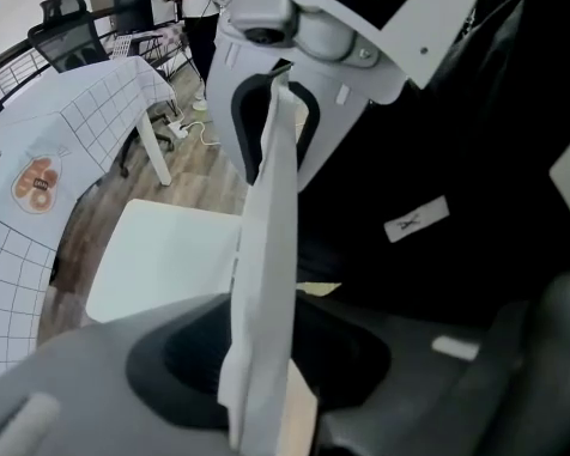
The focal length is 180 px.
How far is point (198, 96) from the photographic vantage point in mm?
1393

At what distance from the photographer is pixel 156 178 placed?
95.1 centimetres

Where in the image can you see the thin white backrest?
(266, 259)

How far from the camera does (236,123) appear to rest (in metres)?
0.106

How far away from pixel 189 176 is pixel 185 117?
728mm

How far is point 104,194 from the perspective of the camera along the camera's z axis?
82.4cm

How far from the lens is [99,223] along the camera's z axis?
76.1 cm

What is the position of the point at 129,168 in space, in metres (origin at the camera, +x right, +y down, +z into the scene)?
(-1.079, -0.401, 0.930)

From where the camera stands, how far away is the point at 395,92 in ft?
0.237

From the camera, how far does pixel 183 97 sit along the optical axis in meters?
1.364

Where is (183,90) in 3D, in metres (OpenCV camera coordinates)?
(-1.065, -1.505, 1.419)

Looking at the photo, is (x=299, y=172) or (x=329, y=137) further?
(x=299, y=172)

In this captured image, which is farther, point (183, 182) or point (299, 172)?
point (183, 182)

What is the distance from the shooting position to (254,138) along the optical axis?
0.395 feet

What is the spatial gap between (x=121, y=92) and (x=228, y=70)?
0.666m

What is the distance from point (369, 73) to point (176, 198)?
112.3 cm

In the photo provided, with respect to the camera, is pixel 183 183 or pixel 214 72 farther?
pixel 183 183
